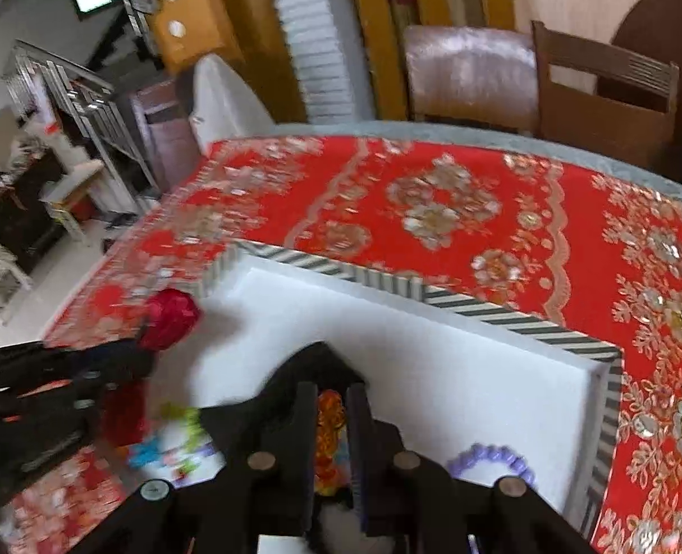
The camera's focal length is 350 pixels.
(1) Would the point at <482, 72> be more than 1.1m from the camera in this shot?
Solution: Nope.
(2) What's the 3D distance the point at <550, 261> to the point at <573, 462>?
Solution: 18.0cm.
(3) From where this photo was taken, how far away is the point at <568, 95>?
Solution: 57.8cm.
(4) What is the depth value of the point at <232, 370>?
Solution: 25.4cm.
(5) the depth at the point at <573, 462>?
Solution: 15.5cm.
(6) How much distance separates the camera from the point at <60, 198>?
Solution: 187.5cm.
